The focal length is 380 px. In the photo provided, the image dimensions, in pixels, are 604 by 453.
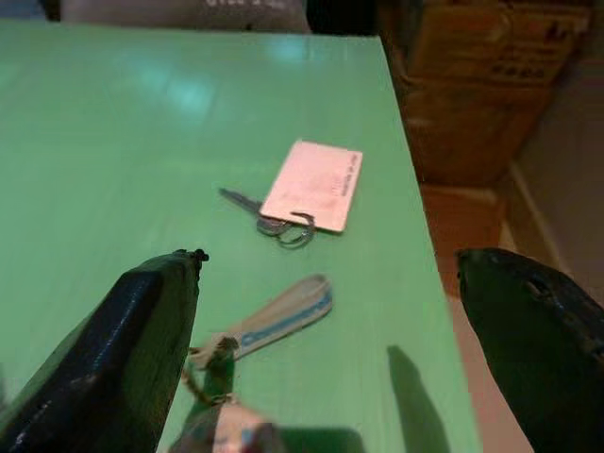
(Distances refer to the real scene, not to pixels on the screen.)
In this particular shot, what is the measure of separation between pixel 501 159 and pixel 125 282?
99.2cm

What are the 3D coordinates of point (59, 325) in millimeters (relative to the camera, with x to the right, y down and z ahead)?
(-110, 45, 171)

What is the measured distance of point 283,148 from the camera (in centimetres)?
25.7

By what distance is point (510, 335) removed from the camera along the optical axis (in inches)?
3.14

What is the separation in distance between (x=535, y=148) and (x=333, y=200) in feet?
2.777

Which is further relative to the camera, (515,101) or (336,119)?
(515,101)

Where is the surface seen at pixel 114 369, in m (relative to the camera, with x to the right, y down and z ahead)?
(-0.029, 0.022, 0.058)

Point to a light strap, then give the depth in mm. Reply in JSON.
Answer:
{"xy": [274, 315], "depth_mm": 168}

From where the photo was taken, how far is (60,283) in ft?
0.608

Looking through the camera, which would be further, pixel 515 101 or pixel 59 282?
pixel 515 101

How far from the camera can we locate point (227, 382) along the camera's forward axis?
0.516 feet

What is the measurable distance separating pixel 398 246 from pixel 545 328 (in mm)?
134

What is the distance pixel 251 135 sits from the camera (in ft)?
0.876

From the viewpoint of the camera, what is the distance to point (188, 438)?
0.436 feet

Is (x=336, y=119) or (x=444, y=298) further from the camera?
(x=336, y=119)

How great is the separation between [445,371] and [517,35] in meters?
0.769

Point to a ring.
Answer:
(310, 226)

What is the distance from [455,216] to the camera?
928 mm

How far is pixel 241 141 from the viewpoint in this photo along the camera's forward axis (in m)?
0.263
